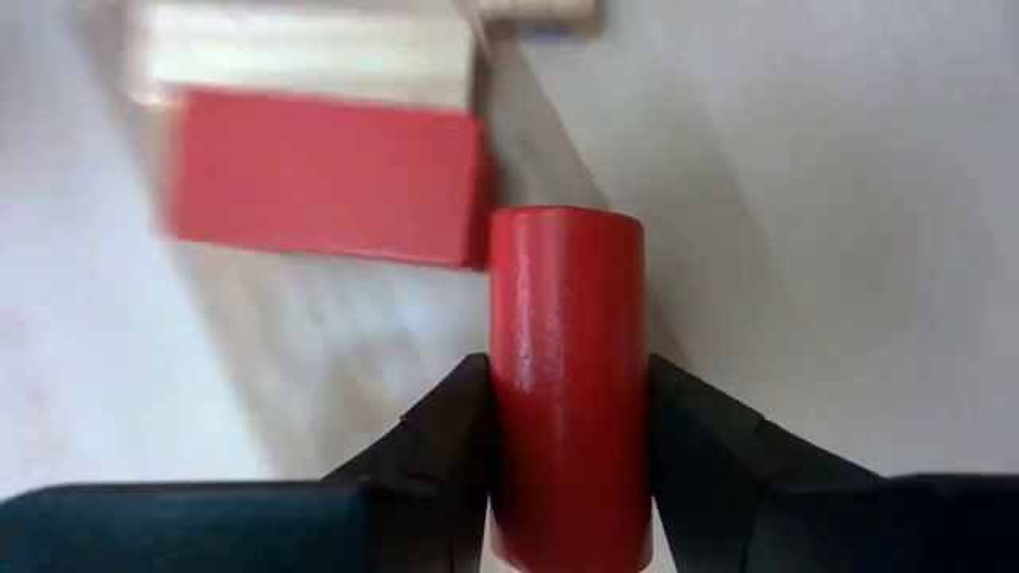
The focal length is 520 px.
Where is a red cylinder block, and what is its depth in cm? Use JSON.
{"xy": [567, 374], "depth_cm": 8.2}
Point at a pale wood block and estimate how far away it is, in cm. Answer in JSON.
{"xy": [303, 51], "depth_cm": 11.3}
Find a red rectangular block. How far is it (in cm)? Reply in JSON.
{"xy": [324, 175], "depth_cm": 9.8}
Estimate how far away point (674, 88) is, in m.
0.12
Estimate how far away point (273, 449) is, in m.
0.13
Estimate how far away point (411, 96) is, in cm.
11.2
